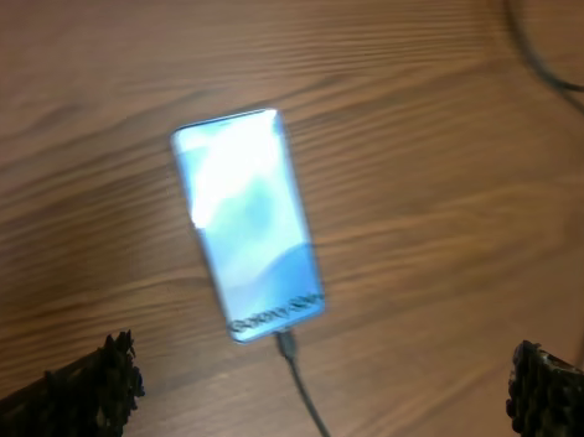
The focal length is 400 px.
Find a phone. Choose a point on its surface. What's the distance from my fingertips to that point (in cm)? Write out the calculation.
Where the fingertips would meet: at (321, 366), depth: about 9.5 cm
Phone: at (230, 149), depth: about 27.8 cm
Forward = object depth - fingertip depth = 27.8 - 9.5 = 18.3 cm
Right of the fingertips: about -6.5 cm
Down from the fingertips: about -8.5 cm
Total distance = sqrt(forward^2 + right^2 + down^2) = sqrt(18.3^2 + (-6.5)^2 + (-8.5)^2) = 21.2 cm
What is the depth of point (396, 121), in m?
0.33
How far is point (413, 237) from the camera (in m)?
0.35
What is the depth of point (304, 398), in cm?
31.9
